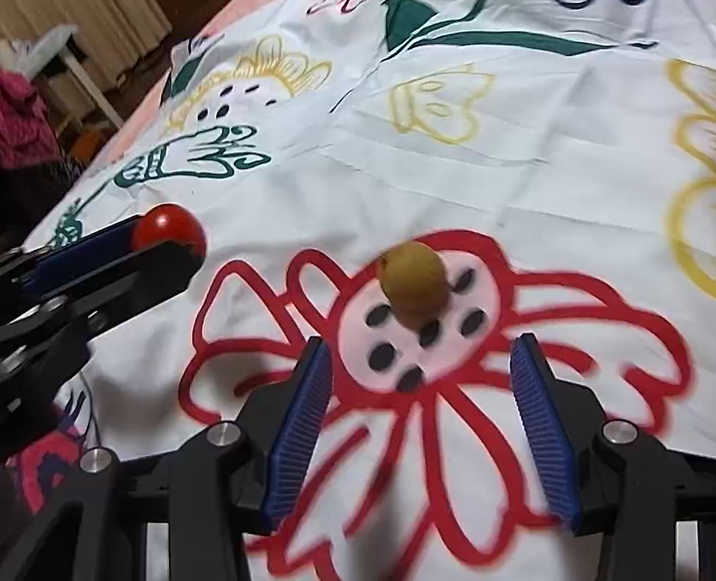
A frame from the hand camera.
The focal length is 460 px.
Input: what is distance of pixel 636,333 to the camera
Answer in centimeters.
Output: I'd say 13.2 cm.
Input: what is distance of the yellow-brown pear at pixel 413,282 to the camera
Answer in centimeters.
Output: I'd say 17.7 cm.
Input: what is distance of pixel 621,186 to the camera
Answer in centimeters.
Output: I'd say 15.9 cm.
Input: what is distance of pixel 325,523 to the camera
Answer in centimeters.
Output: I'd say 14.1 cm.
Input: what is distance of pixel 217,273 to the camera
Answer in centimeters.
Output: I'd say 21.9 cm.
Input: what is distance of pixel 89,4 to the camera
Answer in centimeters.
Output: I'd say 220.6 cm.
